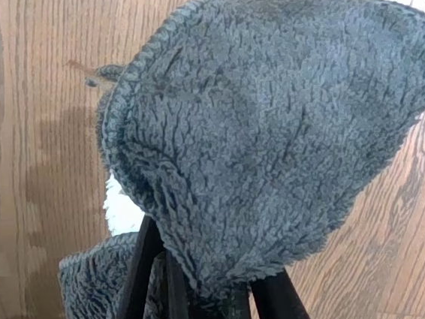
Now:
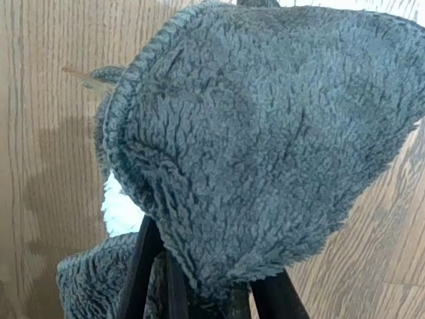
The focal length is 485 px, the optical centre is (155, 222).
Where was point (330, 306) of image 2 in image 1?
out of view
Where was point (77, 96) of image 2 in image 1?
[79, 136]
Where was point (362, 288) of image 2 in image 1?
[356, 317]
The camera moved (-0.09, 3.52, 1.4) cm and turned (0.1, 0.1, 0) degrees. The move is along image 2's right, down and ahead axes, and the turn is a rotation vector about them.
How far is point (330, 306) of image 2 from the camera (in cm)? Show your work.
In image 1: out of view, so can't triangulate
Depth by eye ≈ 51.5 cm
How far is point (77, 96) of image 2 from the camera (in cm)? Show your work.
In image 1: (79, 136)
Lens distortion: small
With the camera's turn undone = (79, 136) rotated by (-0.1, -0.1, 0) degrees = (78, 137)
Disparity in y = 137 - 96 = 41 px
Pixels from centre = 137 - 222 = -85 px
Depth = (focal length * move down - pixels from centre * move ahead) / disparity = (485 * 3.52 - (-85) * 1.4) / 41 = (1707.2 - (-119)) / 41 = 1826.2 / 41 = 44.5 cm
